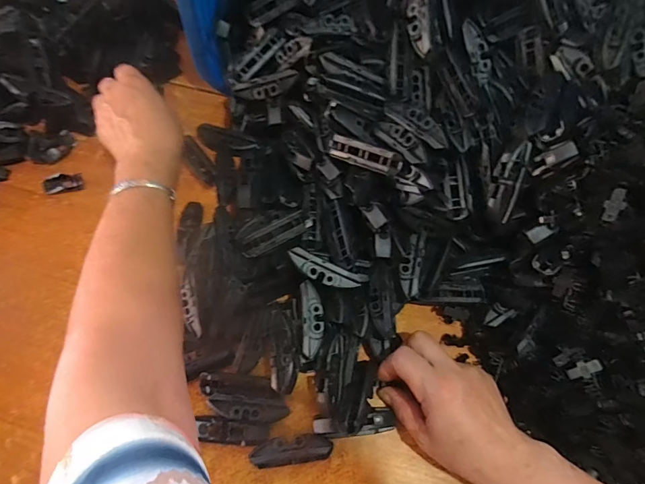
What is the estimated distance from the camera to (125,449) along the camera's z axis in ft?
0.60

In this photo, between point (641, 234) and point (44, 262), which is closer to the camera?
point (641, 234)

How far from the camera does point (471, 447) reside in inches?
11.40

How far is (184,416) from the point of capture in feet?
0.82

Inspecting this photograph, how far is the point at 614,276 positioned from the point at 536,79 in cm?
19.4

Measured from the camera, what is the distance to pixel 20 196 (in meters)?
0.43

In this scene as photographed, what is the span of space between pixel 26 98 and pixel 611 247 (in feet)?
1.98

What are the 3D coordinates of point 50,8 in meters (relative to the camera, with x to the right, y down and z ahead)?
(-0.323, -0.275, 0.481)

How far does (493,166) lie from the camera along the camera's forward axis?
0.38m

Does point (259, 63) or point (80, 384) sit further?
point (259, 63)

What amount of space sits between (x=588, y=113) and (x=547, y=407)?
26.2 cm

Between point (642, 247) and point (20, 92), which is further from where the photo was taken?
point (20, 92)

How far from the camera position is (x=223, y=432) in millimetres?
327

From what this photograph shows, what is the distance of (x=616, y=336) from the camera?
12.55 inches

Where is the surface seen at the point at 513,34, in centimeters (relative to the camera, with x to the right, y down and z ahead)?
(18.0, -19.5, 40.9)

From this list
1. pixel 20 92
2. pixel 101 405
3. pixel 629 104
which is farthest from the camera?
pixel 20 92

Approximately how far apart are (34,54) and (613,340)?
0.65m

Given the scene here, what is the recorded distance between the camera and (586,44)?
15.28 inches

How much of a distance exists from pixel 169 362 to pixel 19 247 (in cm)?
28.0

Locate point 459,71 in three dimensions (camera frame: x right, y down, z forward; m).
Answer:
(0.120, -0.149, 0.375)

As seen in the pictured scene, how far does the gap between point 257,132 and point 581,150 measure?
0.32 m

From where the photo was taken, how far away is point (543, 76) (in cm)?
39.9

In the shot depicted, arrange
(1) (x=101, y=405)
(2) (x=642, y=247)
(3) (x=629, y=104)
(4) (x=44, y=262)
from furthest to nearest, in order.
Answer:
1. (4) (x=44, y=262)
2. (3) (x=629, y=104)
3. (2) (x=642, y=247)
4. (1) (x=101, y=405)
